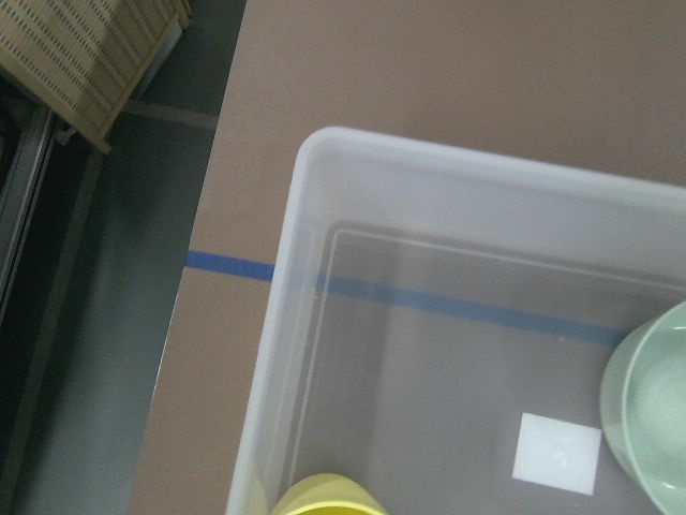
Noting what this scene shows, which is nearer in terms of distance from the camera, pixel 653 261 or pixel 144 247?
pixel 653 261

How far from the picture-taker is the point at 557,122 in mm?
305

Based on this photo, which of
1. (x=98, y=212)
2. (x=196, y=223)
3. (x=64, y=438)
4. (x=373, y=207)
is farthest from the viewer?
(x=98, y=212)

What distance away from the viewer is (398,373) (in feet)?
0.92

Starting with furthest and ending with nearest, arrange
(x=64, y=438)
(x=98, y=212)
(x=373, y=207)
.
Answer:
(x=98, y=212) → (x=64, y=438) → (x=373, y=207)

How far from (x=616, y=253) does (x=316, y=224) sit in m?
0.17

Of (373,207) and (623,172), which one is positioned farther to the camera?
(623,172)

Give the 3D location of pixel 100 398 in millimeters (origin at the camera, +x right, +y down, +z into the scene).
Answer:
(-521, 296, 1066)

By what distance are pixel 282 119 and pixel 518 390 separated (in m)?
0.21

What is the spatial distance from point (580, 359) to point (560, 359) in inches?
0.46

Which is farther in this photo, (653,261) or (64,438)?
(64,438)

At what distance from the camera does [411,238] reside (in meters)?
0.29

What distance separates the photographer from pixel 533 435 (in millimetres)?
275

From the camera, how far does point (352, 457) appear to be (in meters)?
0.27

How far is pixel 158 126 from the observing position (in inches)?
46.15

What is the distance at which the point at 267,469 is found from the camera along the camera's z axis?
240 millimetres

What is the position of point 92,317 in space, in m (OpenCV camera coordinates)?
(-0.551, 0.124, 1.095)

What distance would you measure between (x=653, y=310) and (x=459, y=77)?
0.18 metres

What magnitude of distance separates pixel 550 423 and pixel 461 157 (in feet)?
0.56

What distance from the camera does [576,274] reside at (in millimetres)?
289

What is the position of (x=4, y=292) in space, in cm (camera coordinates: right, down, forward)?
(-73.6, 6.9, 107.9)

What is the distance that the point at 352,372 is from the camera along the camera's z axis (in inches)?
10.98

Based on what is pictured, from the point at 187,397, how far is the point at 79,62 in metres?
0.94
